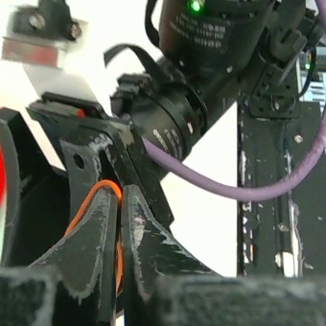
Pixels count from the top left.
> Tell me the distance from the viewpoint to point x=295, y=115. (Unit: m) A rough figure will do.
0.59 metres
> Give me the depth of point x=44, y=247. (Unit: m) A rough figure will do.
0.24 metres
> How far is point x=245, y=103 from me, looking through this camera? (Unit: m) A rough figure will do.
0.60 metres
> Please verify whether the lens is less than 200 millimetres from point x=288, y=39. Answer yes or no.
no
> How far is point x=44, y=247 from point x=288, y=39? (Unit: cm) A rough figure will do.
21 centimetres
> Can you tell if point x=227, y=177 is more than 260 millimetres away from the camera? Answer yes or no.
yes
